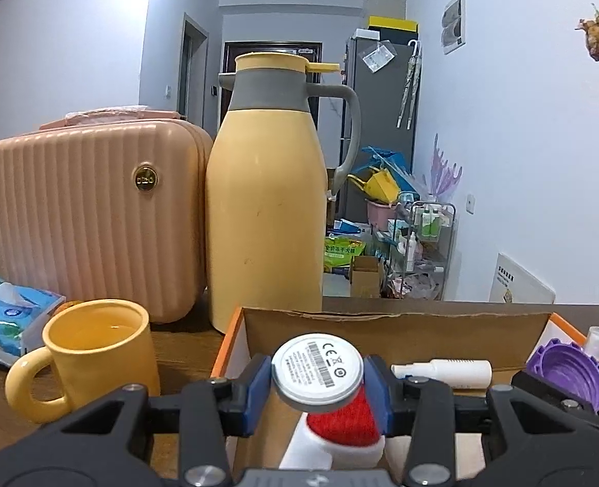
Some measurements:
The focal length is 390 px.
Prompt: In this picture, how far from the camera is pixel x=90, y=120 (millimeters)?
Response: Estimated at 432 millimetres.

Prompt: Pixel x=337, y=371 further away than pixel x=257, y=15?
Response: no

Prompt: Does pixel x=216, y=15 sit beyond the 2000 millimetres mark from the camera?
Response: yes

Prompt: depth of pixel x=229, y=295
Measure in millimeters.
Response: Roughly 413 millimetres from the viewpoint.

Prompt: Which sits in front relative to the camera, pixel x=195, y=24 or pixel x=291, y=282?
Response: Pixel x=291, y=282 sits closer.

Prompt: What distance separates pixel x=291, y=282 from pixel x=90, y=120 (millimeters)?
Response: Roughly 335 millimetres.

Prompt: Please compute the straight-line distance between pixel x=216, y=15 and pixel x=195, y=24. Measure in millimeters.
Response: About 899 millimetres apart.

Prompt: Using depth, how far is pixel x=229, y=295 from pixel x=257, y=15 (millimeters)?
Response: Around 4657 millimetres.

